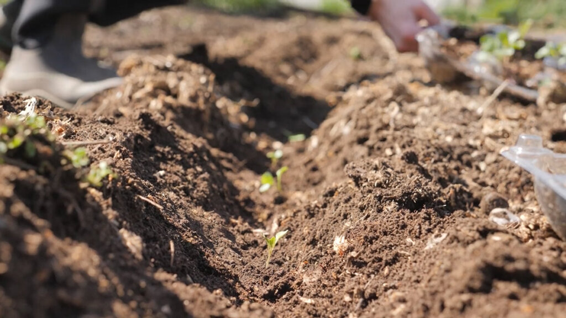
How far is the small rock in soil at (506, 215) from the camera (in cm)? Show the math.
Endpoints: (492, 209), (518, 223)
True span ~ 11.7 cm
Apparent span = sqrt((518 - 492)**2 + (223 - 209)**2) = 30 px
Focal length ~ 510 px
Depth = focal length * true span / apparent span = 510 * 11.7 / 30 = 198.9 cm
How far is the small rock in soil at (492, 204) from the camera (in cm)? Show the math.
Endpoints: (479, 207), (506, 199)
True span ~ 11.5 cm
Apparent span = sqrt((506 - 479)**2 + (207 - 199)**2) = 28 px
Depth = focal length * true span / apparent span = 510 * 11.5 / 28 = 209.5 cm
